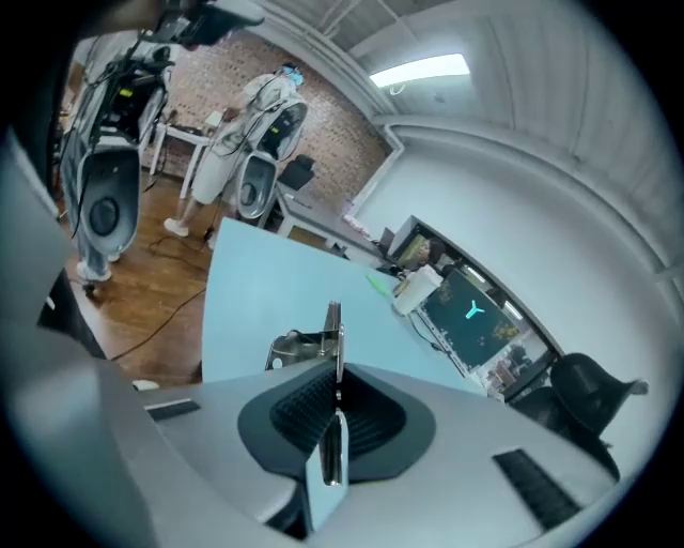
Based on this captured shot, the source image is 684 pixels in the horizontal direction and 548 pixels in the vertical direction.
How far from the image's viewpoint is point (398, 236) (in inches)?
89.26

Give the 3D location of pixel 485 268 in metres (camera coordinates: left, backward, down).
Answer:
(-1.550, -1.382, -0.044)

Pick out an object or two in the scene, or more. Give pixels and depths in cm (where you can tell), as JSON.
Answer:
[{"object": "thin blade", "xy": [335, 322]}, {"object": "laptop", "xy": [470, 315], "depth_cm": 50.9}]

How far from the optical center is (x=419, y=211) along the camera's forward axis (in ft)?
6.659

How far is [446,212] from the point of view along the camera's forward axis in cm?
177.1

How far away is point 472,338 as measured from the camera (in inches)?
19.04

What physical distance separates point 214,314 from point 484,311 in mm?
764

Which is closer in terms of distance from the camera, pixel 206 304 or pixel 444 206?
pixel 206 304

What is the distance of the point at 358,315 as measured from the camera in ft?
1.349

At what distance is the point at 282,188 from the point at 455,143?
2005 millimetres

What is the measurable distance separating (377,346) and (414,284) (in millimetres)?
261

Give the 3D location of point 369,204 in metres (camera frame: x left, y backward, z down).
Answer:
(-0.486, -2.667, -1.180)

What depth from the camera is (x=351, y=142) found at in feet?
7.116

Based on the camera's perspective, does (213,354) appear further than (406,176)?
No

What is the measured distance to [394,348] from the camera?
389mm

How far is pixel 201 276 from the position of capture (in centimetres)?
93.6

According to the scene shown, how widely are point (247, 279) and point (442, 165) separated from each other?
9.001 feet

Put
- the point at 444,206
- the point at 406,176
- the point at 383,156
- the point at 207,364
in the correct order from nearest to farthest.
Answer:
1. the point at 207,364
2. the point at 444,206
3. the point at 406,176
4. the point at 383,156
